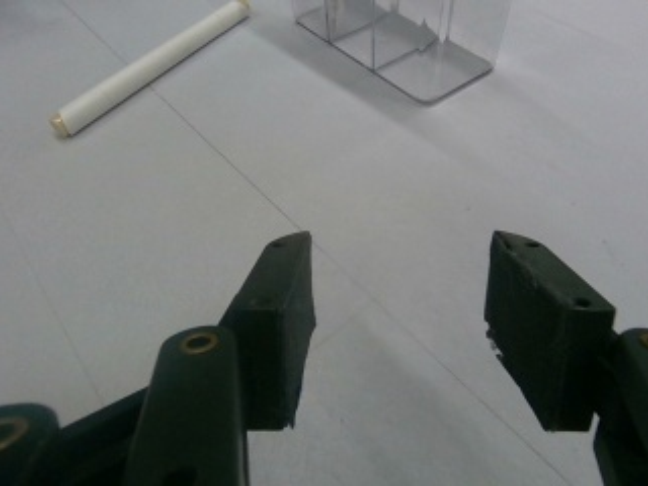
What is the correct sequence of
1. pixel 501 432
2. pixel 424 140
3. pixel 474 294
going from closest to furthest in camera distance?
pixel 501 432 < pixel 474 294 < pixel 424 140

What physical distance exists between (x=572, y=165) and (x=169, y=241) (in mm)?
184

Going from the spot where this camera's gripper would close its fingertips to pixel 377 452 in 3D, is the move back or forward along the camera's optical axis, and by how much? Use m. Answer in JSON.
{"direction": "forward", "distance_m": 0.022}

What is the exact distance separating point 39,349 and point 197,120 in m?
0.13

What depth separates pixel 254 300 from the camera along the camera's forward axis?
0.254 ft

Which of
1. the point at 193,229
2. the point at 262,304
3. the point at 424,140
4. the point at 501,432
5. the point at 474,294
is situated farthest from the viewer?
the point at 424,140

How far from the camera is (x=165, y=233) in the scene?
0.19 metres

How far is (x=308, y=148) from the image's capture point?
0.22m

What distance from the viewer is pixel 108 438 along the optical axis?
64mm

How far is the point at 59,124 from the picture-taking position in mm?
228

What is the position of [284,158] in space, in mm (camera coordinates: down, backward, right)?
(-40, -213, -18)

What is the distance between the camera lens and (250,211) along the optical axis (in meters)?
0.20

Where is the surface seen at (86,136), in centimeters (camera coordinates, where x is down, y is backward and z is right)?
(-5.5, -23.5, -12.1)

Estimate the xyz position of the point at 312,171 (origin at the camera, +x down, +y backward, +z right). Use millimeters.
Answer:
(-33, -206, -5)

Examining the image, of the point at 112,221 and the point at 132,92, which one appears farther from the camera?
the point at 132,92

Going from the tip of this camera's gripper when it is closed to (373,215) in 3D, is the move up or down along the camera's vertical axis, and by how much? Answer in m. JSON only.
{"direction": "up", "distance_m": 0.020}

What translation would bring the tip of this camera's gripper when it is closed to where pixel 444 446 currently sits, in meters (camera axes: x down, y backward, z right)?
(0.054, -0.021, 0.019)

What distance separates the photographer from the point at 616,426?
6.4 cm

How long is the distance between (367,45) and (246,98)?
7.2 cm

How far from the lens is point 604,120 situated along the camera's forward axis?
213 millimetres

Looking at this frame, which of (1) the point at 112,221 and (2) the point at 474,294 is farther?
(1) the point at 112,221

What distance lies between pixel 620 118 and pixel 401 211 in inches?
5.17

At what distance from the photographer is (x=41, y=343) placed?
0.17m

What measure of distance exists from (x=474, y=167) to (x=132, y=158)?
0.17m

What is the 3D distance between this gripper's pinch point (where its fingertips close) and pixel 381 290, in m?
0.06

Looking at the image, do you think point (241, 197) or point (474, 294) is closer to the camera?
point (474, 294)
